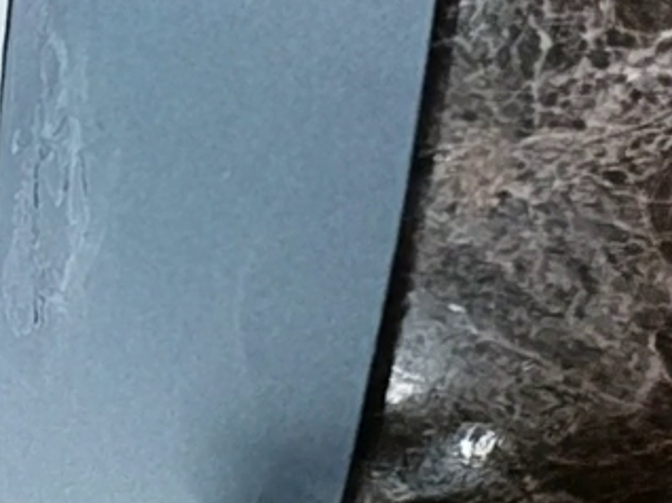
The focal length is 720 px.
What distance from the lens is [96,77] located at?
11.7 cm

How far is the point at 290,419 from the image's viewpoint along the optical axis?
105mm

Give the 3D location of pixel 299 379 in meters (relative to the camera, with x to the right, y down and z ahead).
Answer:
(-0.005, 0.018, 0.103)

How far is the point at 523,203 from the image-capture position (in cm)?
8.6

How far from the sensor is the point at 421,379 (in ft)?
0.312

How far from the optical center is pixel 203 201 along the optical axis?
4.26 inches

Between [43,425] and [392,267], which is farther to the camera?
[43,425]

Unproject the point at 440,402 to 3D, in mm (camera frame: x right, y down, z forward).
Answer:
(14, 20, 94)

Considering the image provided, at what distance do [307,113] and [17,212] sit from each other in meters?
0.068

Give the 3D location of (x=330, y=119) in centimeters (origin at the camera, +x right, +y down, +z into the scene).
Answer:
(-0.1, -1.8, 9.6)

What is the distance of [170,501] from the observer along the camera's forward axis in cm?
12.0

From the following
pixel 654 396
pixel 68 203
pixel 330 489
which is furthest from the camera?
pixel 68 203

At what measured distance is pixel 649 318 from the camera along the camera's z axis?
0.080m

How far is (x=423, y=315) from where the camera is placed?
94mm

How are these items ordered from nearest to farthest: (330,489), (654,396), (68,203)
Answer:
(654,396)
(330,489)
(68,203)

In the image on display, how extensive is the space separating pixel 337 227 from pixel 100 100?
5.0cm

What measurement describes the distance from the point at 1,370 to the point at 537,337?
11.1 centimetres

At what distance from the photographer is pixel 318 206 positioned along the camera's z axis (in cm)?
9.9

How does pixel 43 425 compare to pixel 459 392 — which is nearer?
pixel 459 392

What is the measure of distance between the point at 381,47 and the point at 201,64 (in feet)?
0.098

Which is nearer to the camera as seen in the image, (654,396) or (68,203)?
(654,396)

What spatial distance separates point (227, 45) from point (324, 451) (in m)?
0.061

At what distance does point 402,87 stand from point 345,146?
11mm
